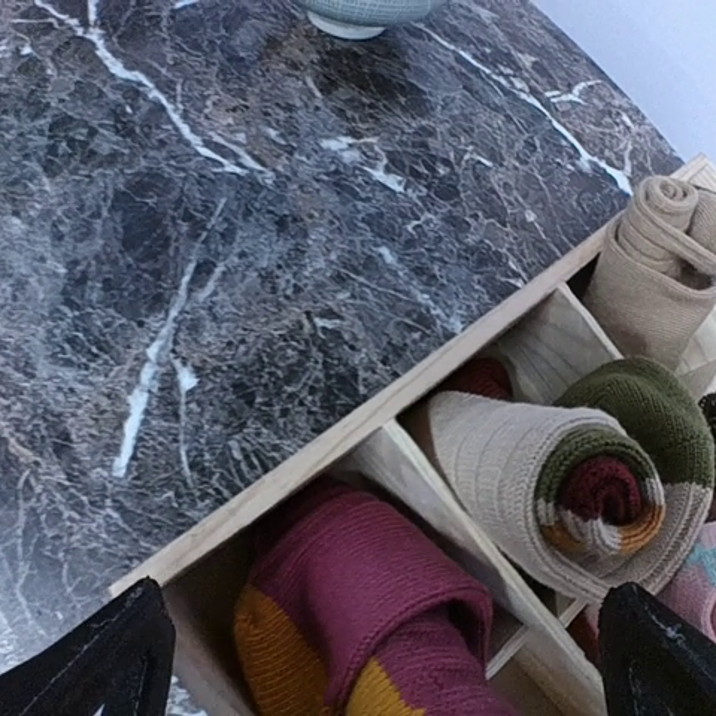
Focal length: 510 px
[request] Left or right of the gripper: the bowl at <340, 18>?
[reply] The answer is left.
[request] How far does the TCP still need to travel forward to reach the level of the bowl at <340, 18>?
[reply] Roughly 21.2 centimeters ahead of the tips.
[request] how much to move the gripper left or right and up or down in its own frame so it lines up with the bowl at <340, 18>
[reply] Move the gripper 2.6 centimeters to the left and 14.9 centimeters up.
